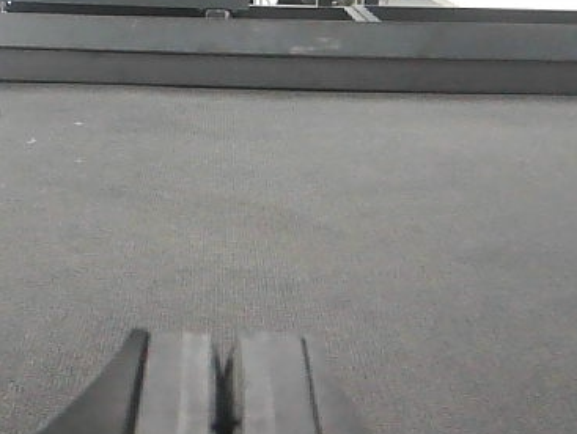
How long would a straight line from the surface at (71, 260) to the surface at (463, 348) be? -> 0.233 meters
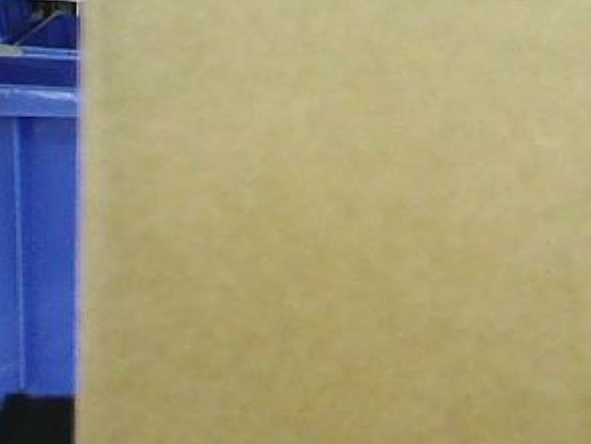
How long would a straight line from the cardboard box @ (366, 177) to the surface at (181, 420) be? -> 0.026 meters
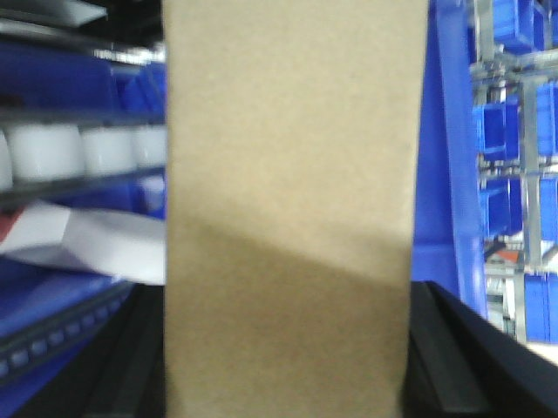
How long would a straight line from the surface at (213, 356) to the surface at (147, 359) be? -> 0.013 meters
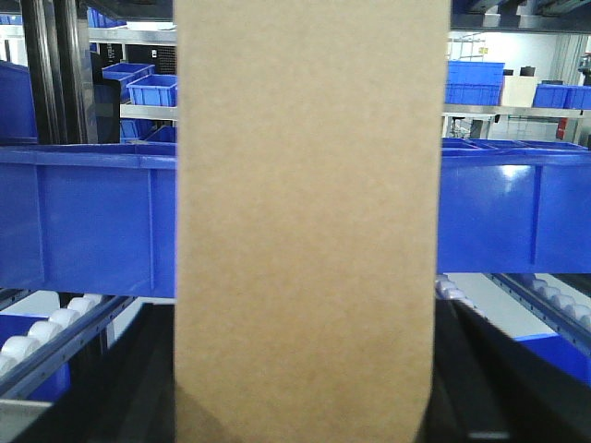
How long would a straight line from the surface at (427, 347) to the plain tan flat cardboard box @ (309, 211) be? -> 0.034 meters
